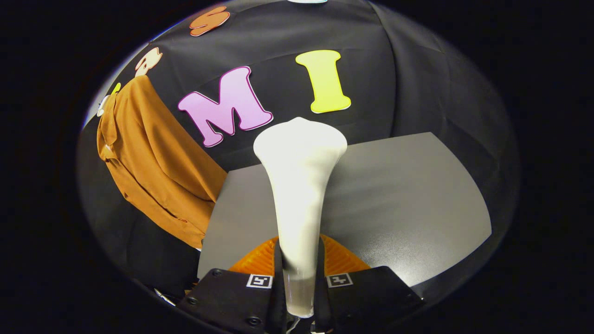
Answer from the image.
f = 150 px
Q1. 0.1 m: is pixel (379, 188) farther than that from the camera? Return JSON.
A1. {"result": true}

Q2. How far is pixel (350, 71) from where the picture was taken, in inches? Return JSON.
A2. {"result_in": 17.5}

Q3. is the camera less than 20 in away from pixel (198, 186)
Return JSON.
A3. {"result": true}

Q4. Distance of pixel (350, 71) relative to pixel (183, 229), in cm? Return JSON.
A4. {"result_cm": 86.4}

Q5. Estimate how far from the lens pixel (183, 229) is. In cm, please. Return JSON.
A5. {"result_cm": 32.5}

